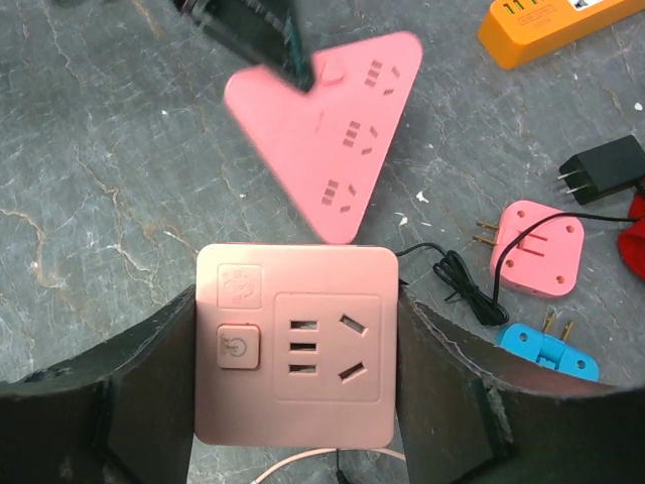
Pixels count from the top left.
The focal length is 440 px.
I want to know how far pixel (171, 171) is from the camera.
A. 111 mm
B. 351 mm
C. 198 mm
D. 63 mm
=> B
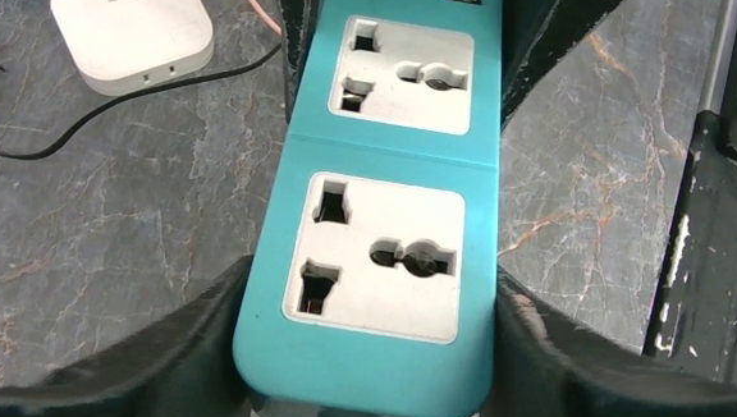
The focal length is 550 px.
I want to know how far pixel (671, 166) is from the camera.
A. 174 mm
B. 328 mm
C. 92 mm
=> B
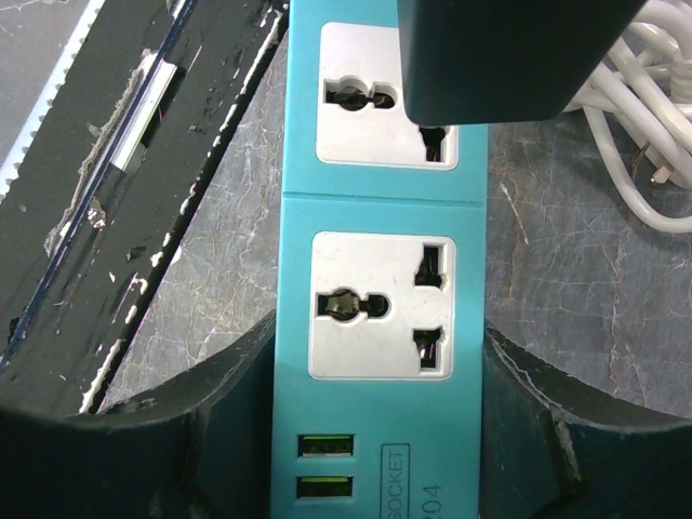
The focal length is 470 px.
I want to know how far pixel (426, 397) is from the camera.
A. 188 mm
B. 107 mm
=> B
